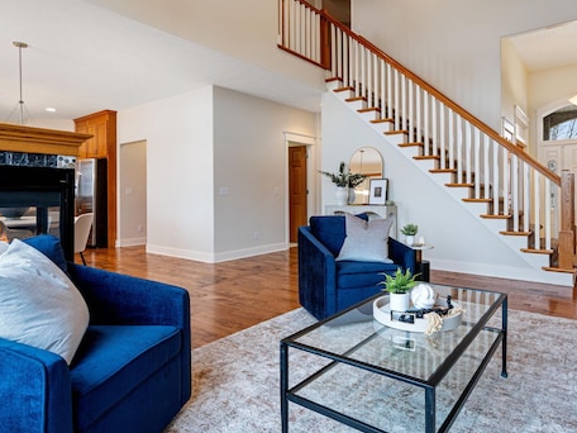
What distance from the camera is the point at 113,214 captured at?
7463 mm

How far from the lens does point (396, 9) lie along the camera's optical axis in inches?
229

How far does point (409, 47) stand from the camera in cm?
572

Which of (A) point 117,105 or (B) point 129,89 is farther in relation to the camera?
(A) point 117,105

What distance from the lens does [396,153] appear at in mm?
4974

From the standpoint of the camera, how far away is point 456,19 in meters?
5.16

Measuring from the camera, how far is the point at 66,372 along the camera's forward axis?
1.17 m

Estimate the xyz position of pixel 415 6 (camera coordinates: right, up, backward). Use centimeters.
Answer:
(204, 336, -558)

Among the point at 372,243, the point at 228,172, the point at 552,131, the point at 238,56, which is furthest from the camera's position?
the point at 552,131

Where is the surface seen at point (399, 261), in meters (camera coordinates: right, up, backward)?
(0.95, -0.38, -3.10)

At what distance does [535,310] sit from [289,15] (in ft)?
15.5

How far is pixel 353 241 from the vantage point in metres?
3.12

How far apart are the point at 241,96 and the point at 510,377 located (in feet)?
17.0

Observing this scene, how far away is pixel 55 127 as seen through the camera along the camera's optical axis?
29.6ft

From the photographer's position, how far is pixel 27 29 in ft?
12.5

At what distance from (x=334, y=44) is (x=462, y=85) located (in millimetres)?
2049

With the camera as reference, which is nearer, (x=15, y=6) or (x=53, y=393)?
(x=53, y=393)

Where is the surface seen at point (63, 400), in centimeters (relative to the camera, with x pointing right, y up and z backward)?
(-62, -51, -117)

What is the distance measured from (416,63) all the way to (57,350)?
19.4 ft

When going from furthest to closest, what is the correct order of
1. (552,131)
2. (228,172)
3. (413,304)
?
(552,131), (228,172), (413,304)

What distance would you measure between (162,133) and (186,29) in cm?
274

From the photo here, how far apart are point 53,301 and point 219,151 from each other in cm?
439
